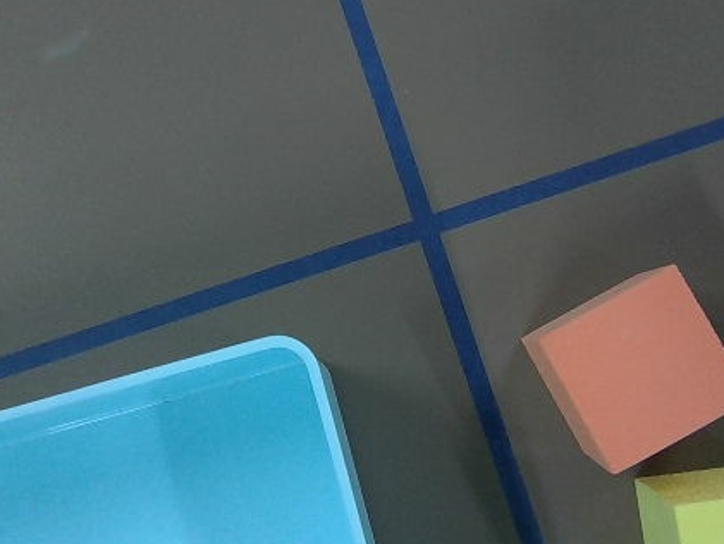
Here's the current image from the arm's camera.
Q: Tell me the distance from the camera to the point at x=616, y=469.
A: 0.316 m.
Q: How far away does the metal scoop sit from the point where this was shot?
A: Can't see any metal scoop.
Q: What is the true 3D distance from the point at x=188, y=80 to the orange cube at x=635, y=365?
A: 0.249 m.
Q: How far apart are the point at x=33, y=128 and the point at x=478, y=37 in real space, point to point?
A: 0.225 m.
